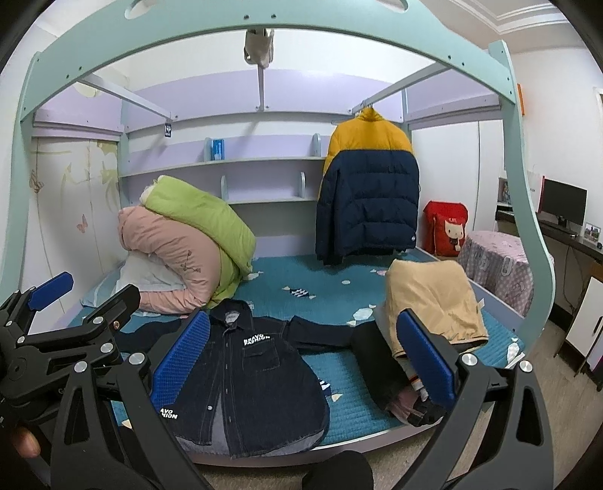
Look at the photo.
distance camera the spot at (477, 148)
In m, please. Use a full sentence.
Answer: From where the picture was taken, the spot at (477, 148) is about 1.52m away.
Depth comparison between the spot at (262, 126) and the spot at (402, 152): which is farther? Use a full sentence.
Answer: Between the spot at (262, 126) and the spot at (402, 152), the object deeper in the scene is the spot at (262, 126).
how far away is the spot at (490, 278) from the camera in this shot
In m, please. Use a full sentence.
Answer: From the lens, the spot at (490, 278) is about 0.82m away.
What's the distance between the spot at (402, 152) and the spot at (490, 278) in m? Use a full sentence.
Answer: A straight line from the spot at (402, 152) to the spot at (490, 278) would be 0.78m long.
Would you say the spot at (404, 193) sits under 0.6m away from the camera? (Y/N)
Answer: N
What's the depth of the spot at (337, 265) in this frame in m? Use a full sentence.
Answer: The spot at (337, 265) appears at a camera distance of 1.38m.
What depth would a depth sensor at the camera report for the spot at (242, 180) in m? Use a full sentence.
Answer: The scene depth at the spot at (242, 180) is 1.30m.
